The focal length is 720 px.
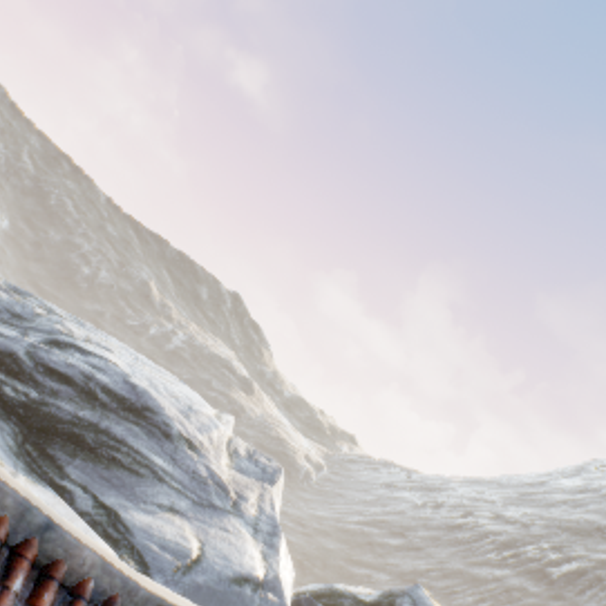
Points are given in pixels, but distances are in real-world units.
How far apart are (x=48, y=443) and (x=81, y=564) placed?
52.6 feet

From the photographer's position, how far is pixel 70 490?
17.0 m

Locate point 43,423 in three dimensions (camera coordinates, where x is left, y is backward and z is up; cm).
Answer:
(699, -1891, -334)

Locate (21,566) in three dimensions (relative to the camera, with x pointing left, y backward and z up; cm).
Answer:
(135, -331, -128)

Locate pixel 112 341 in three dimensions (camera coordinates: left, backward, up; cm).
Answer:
(743, -2766, -164)

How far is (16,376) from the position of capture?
1952 cm

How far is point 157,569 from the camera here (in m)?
15.8

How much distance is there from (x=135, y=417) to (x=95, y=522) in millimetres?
4771

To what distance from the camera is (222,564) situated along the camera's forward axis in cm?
1756

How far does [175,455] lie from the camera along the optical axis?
68.1ft

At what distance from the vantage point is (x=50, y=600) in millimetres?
3360

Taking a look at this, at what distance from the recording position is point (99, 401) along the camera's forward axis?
20.6 m

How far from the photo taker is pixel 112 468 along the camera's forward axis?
18.9 metres

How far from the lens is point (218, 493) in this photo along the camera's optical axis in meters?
20.7

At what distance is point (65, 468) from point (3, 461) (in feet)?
7.09
